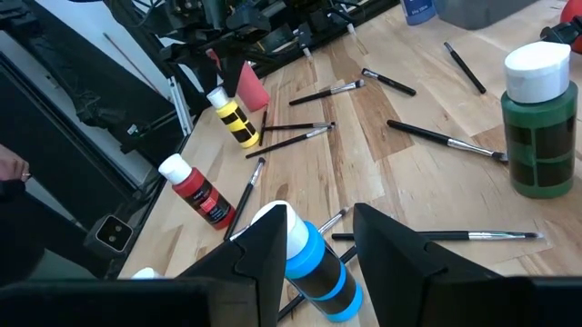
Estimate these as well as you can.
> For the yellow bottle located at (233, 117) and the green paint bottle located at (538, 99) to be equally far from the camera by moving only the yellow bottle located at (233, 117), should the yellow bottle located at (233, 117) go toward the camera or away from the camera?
Toward the camera
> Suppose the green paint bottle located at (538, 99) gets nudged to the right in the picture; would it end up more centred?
No
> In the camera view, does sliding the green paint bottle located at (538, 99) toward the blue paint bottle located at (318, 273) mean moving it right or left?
Left
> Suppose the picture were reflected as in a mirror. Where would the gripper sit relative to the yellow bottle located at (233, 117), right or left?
Left
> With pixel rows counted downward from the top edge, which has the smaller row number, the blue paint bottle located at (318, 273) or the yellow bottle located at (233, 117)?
The yellow bottle
